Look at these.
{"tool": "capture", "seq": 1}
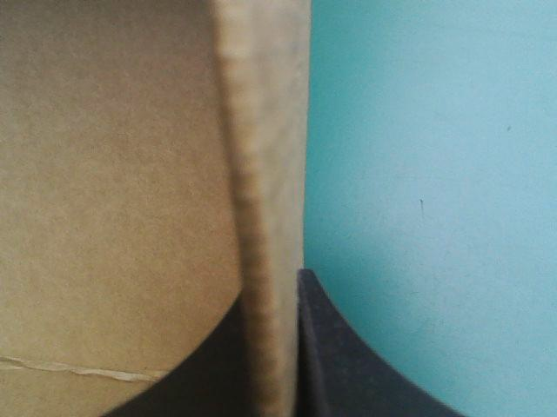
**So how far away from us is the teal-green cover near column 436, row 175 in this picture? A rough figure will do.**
Approx. 0.34 m.

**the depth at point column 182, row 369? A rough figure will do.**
Approx. 0.07 m.

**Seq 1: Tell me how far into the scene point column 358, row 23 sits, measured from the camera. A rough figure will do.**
Approx. 0.40 m.

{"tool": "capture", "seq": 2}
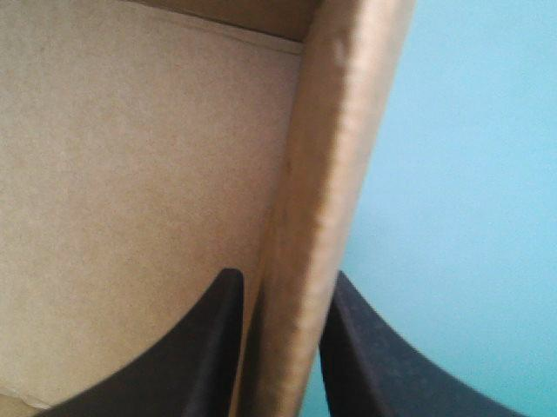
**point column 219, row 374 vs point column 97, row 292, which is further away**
Point column 97, row 292.

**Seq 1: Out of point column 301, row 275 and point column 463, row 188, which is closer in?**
Point column 301, row 275.

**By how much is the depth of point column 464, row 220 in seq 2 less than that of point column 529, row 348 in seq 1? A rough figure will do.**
0.07 m.

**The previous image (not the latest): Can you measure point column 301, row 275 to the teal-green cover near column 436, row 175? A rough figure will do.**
Approx. 0.25 m.

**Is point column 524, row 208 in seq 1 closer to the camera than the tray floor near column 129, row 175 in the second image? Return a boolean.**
False

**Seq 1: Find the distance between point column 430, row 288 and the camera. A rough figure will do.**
Approx. 0.31 m.

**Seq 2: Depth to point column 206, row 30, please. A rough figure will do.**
Approx. 0.14 m.

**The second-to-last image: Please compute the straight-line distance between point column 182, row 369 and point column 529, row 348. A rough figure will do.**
Approx. 0.29 m.

